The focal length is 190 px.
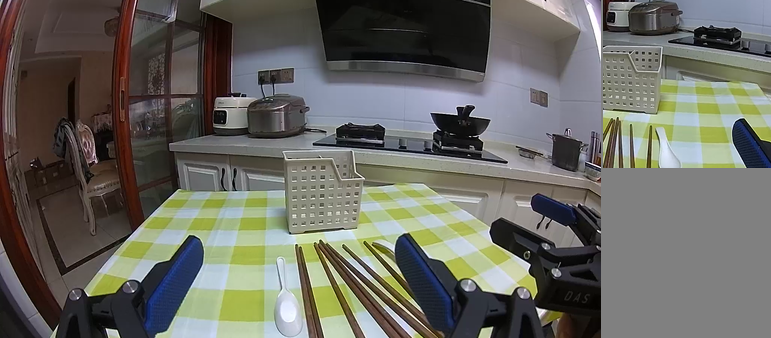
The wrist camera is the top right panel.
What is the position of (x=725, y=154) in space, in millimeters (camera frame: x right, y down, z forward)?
(74, 128, 332)

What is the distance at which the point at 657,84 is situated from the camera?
41.8cm

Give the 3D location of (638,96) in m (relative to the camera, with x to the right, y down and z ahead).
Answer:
(-0.111, 0.031, 0.433)

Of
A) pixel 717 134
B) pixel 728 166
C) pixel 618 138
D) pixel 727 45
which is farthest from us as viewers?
pixel 727 45

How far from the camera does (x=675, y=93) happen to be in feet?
1.881

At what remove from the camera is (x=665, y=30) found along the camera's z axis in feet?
3.736

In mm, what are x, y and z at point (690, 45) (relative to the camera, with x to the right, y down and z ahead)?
(19, -163, 802)

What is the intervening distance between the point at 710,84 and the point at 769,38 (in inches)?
27.04

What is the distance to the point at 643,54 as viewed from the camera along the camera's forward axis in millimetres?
467

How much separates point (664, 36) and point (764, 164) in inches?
40.59

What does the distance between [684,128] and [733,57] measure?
365 mm

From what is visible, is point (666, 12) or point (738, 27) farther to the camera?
point (738, 27)

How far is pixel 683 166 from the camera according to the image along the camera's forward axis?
0.977ft

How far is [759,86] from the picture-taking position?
0.675 metres

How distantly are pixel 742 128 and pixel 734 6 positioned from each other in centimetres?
120.7

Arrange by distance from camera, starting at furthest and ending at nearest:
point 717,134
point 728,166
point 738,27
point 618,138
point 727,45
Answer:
point 738,27
point 727,45
point 717,134
point 618,138
point 728,166

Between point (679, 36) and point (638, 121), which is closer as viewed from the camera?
point (638, 121)

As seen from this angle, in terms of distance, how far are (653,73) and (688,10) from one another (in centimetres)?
103.9

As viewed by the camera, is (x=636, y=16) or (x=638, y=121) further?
(x=636, y=16)

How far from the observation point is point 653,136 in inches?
14.45

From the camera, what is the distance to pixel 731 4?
45.79 inches

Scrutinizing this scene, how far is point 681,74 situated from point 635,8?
57.2cm

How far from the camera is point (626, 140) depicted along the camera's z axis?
13.57 inches
